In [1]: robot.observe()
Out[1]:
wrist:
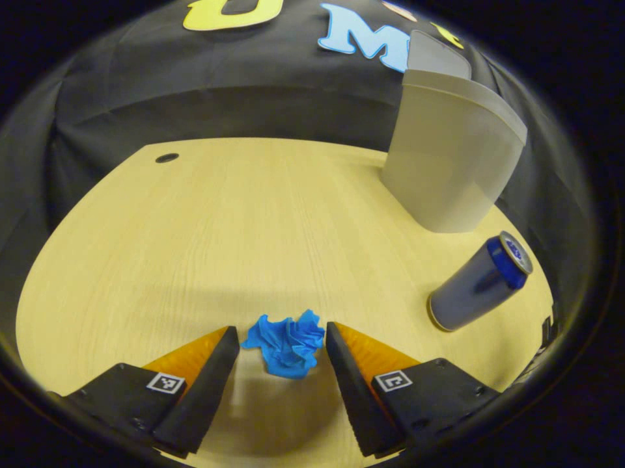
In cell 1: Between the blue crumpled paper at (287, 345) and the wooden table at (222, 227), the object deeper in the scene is the wooden table.
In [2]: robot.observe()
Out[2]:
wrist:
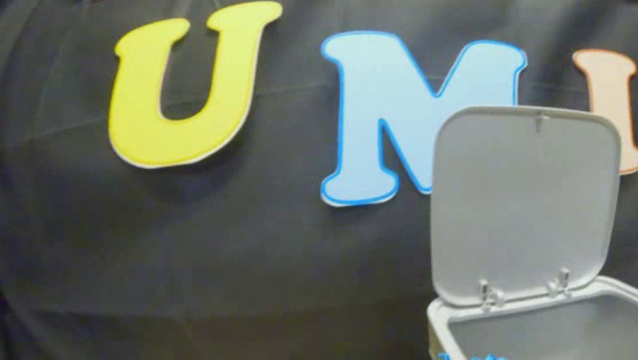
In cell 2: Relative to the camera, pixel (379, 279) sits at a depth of 0.577 m.
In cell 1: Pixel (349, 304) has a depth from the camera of 0.187 m.
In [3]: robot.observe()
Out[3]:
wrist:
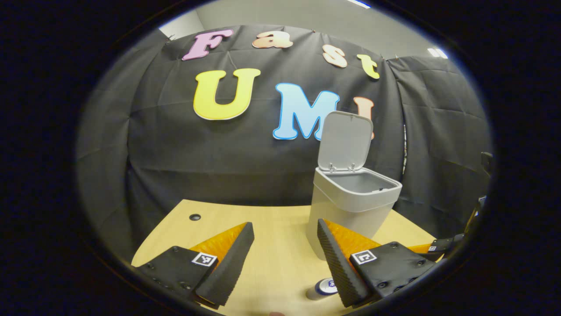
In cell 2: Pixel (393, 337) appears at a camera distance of 0.582 m.
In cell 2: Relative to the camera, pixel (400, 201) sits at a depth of 0.576 m.
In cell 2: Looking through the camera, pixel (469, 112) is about 0.296 m away.
